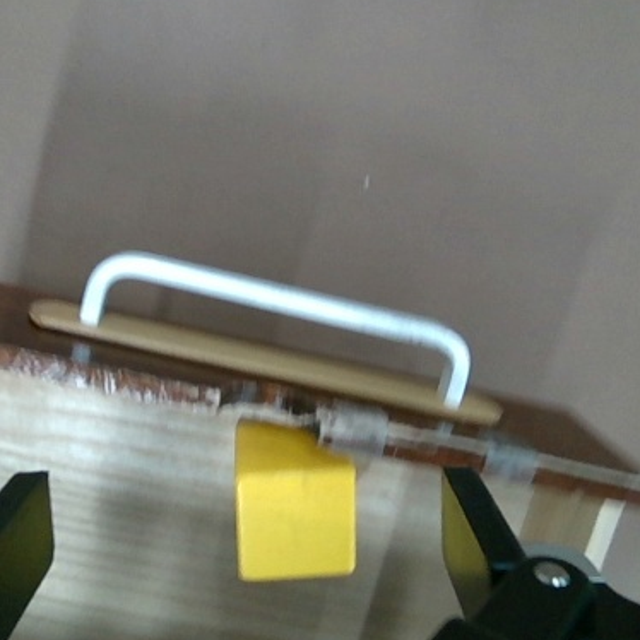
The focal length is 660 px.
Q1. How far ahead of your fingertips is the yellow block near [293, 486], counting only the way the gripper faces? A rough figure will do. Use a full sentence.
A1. Ignoring sideways offset, the yellow block near [293, 486] is ahead of the fingertips along the tool axis by 4 inches.

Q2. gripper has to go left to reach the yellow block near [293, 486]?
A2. No

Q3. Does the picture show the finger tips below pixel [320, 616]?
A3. No.

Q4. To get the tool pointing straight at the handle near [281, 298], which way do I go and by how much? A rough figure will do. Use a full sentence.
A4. Aiming the tool tip at the handle near [281, 298] without moving forward requires 0 inches right and 1 inch up.

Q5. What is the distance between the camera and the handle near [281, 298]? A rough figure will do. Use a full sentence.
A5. The handle near [281, 298] has a depth from the camera of 11 inches.

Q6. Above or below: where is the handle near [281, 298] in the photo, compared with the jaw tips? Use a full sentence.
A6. In the photo, the handle near [281, 298] is above the jaw tips.

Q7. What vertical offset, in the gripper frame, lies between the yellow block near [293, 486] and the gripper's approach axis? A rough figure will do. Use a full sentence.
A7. The gripper's vertical error to the yellow block near [293, 486], expressed in its own frame, is 2 inches down.

